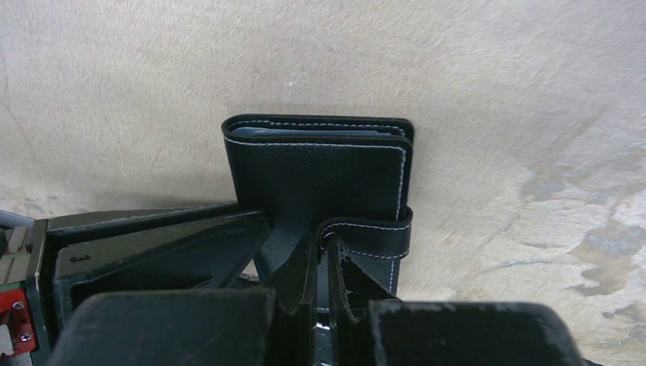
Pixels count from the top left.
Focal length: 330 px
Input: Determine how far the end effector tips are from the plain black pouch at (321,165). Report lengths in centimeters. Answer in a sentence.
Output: The plain black pouch sits 3.7 centimeters from the gripper's fingertips.
